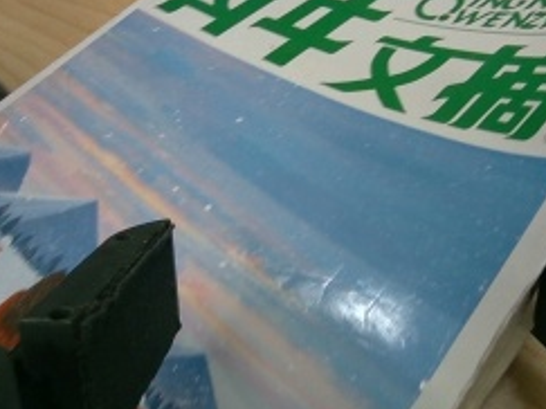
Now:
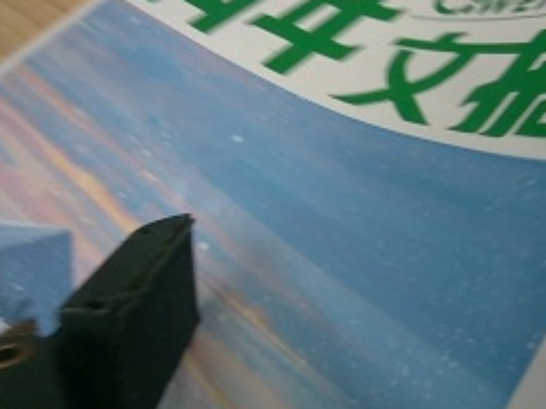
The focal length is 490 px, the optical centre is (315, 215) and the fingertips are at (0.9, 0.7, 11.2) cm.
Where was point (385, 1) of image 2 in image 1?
[374, 3]
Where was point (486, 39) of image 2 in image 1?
[458, 46]
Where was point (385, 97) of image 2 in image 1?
[369, 86]
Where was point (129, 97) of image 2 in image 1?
[148, 92]
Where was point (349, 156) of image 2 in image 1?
[336, 134]
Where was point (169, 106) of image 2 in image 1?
[182, 97]
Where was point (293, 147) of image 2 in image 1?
[288, 126]
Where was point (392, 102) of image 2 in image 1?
[375, 91]
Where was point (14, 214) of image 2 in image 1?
[51, 190]
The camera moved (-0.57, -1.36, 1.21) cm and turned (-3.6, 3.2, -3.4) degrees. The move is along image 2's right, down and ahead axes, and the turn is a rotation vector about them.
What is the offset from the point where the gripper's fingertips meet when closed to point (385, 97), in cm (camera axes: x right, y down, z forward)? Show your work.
Match in image 1: (369, 86)
Lens distortion: small
Without the rotation = (369, 86) rotated by (3.6, -3.2, 3.4) degrees = (351, 56)
Disparity in y = 56 - 97 = -41 px
Pixels from centre = 56 - 215 = -159 px
Depth = (focal length × move down - pixels from centre × move ahead) / disparity = (490 × (-1.36) - (-159) × 1.21) / (-41) = (-666.4 - (-192.39)) / (-41) = -474.01 / (-41) = 11.6 cm
Right of the camera = (x - centre x) × depth / focal length = (385 - 315) × 11.6 / 490 = 1.7 cm
Down from the camera = (y - centre y) × depth / focal length = (97 - 215) × 11.6 / 490 = -2.8 cm
From the fingertips = (right, down, depth) - fingertips = (1.7, -2.8, 11.6) - (0.9, 0.7, 11.2) = (0.8, -3.5, 0.4) cm
Would the fingertips close on that exact spot? no
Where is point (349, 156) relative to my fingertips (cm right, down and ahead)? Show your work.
Match in image 1: (336, 134)
Lens distortion: small
Without the rotation = (336, 134) rotated by (3.6, -3.2, 3.4) degrees = (314, 103)
Disparity in y = 103 - 156 = -53 px
Pixels from centre = 103 - 215 = -112 px
Depth = (focal length × move down - pixels from centre × move ahead) / disparity = (490 × (-1.36) - (-112) × 1.21) / (-53) = (-666.4 - (-135.52)) / (-53) = -530.88 / (-53) = 10.0 cm
Right of the camera = (x - centre x) × depth / focal length = (349 - 315) × 10.0 / 490 = 0.7 cm
Down from the camera = (y - centre y) × depth / focal length = (156 - 215) × 10.0 / 490 = -1.2 cm
From the fingertips = (right, down, depth) - fingertips = (0.7, -1.2, 10.0) - (0.9, 0.7, 11.2) = (-0.2, -1.9, -1.2) cm
Would the fingertips close on that exact spot? no
